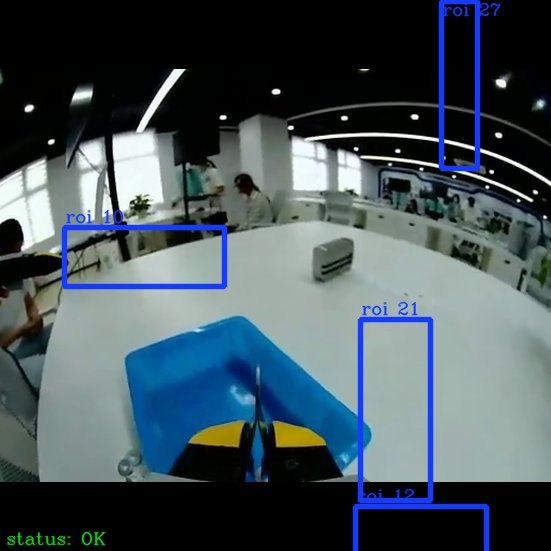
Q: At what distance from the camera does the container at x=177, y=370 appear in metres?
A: 0.186 metres
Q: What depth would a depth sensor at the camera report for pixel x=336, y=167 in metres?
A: 5.877 metres
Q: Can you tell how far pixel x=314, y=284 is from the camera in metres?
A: 0.419 metres
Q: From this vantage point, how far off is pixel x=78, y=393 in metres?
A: 0.156 metres
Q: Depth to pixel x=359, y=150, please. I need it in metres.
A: 5.657 metres
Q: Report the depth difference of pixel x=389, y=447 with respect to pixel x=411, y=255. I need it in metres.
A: -0.536 metres
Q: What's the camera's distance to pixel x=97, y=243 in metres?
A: 0.583 metres
